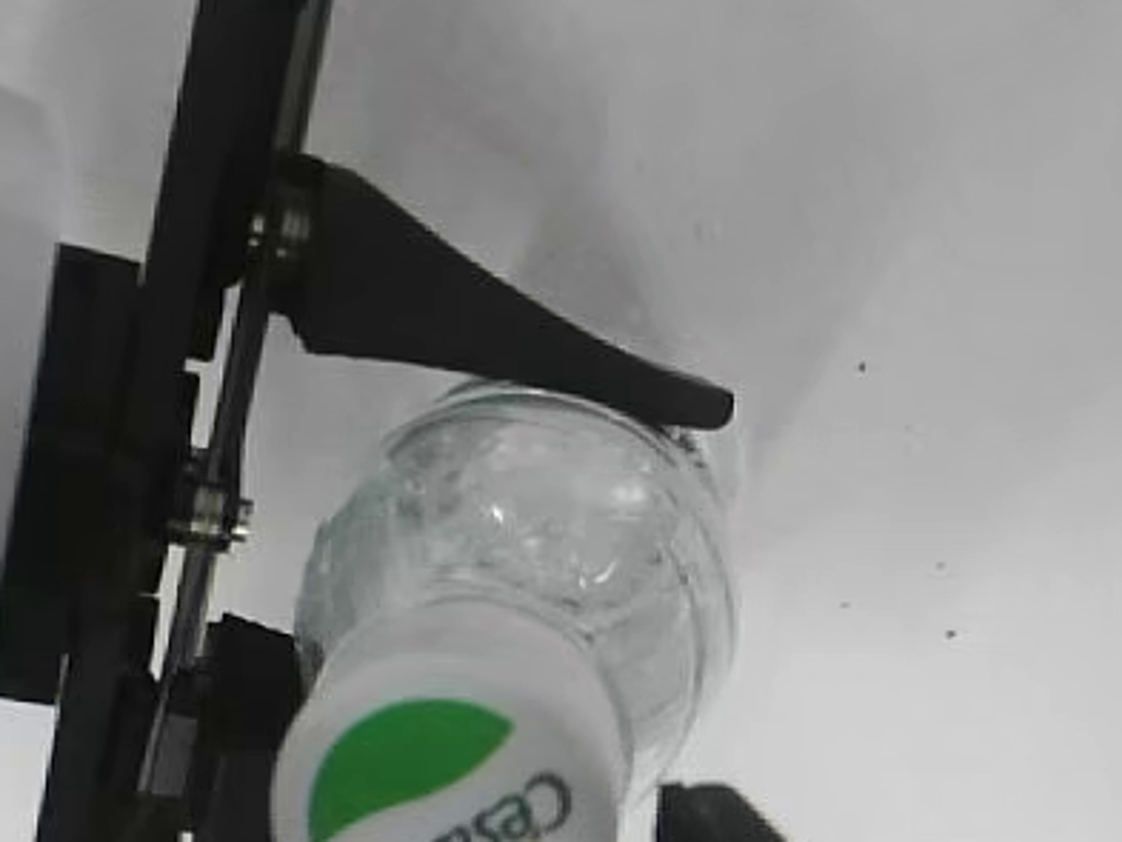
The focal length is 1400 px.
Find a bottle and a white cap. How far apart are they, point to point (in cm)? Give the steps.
Bottle: pixel (518, 623), depth ≈ 12.7 cm
White cap: pixel (455, 760), depth ≈ 11.9 cm
Difference in the image plane ≈ 1.3 cm
Depth difference = 12.7 − 11.9 = 0.8 cm
Straight-line distance = √(difference in the image plane² + depth difference²) = √(1.3² + 0.8²) = 1.5 cm
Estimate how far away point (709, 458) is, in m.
0.29
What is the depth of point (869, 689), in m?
0.29
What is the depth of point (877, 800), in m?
0.30
